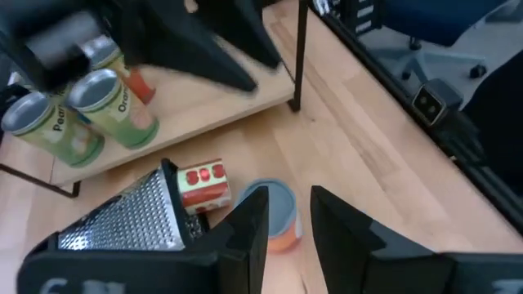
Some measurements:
You point straight at the flat metal grater @ 122,221 after moving 7in to the left and 5in down.
To line the gripper up with the red can @ 202,184, it needs to move 3in to the left.
The red can @ 202,184 is at a depth of 13in.
The along-axis distance from the fingertips to the flat metal grater @ 122,221 works out to 7in.
